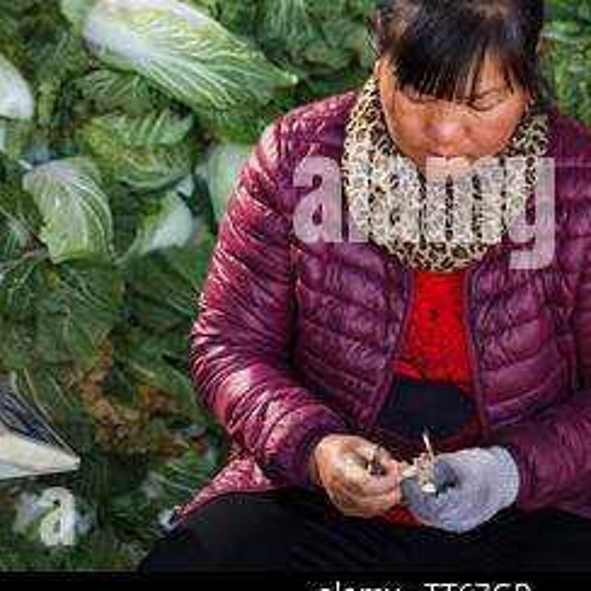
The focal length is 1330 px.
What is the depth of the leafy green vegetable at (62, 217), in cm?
323.0
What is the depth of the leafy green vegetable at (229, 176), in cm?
338.3
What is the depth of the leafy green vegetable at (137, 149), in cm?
333.8
